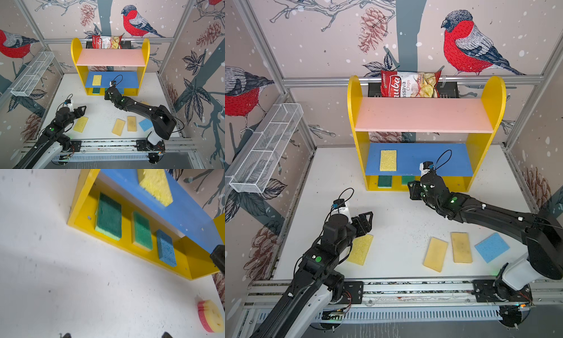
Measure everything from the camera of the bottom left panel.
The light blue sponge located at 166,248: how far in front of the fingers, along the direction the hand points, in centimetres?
35.7 centimetres
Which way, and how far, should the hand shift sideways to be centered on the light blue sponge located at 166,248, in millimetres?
right by 180 millimetres
